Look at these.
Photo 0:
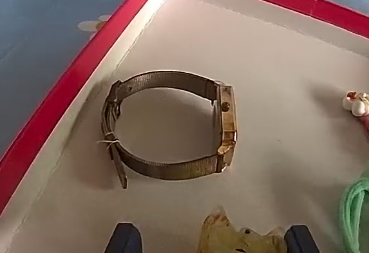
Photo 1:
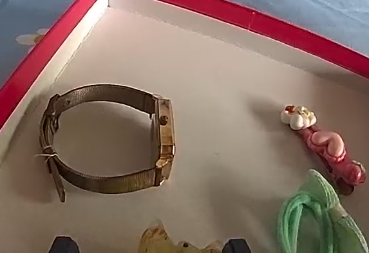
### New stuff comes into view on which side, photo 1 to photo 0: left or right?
left

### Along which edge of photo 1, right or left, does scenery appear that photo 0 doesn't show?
right

